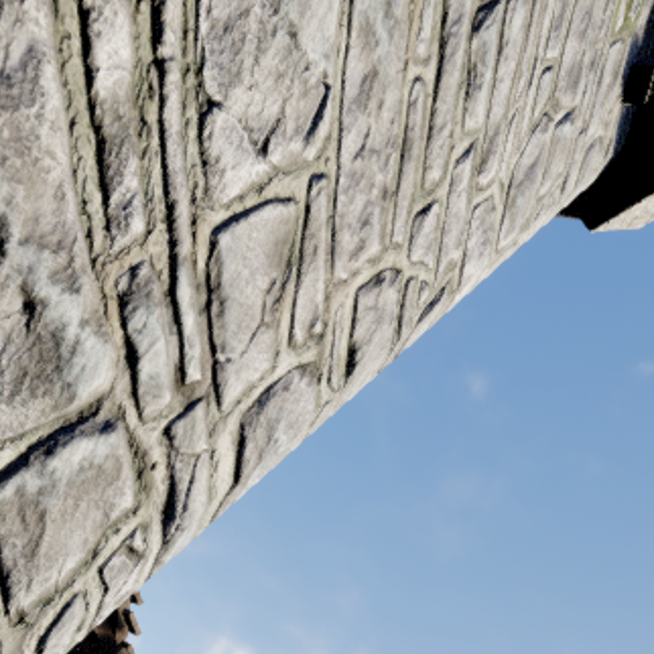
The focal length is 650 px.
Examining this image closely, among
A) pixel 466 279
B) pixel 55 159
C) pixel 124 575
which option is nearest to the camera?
pixel 55 159

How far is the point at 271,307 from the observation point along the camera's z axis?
103 inches

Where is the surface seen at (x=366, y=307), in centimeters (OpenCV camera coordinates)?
(17, -7, 341)

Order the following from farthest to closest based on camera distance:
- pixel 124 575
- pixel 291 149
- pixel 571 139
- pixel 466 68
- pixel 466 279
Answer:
1. pixel 571 139
2. pixel 466 279
3. pixel 466 68
4. pixel 291 149
5. pixel 124 575

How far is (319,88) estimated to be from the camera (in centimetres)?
255

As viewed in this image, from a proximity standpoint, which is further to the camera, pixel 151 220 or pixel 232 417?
pixel 232 417

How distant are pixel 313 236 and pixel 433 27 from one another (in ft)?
3.67

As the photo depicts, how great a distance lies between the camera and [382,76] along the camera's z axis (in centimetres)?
294

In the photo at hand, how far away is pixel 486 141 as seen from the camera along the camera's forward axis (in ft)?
13.9

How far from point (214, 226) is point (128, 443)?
763 millimetres

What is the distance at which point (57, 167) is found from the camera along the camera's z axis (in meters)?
1.59

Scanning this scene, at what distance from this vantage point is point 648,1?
6806mm

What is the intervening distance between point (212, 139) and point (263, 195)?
350 mm

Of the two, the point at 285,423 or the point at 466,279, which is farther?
the point at 466,279

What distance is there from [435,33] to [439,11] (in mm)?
81

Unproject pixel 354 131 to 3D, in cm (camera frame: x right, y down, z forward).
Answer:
(8, -75, 285)

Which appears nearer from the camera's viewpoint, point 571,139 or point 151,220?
point 151,220

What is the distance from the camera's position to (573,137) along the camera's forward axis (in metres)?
6.01

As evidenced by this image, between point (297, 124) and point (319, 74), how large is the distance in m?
0.19

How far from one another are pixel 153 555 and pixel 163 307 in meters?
0.99

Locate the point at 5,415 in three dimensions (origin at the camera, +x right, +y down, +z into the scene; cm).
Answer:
(-84, 22, 157)

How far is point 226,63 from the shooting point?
207 cm

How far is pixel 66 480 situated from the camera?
1811 millimetres
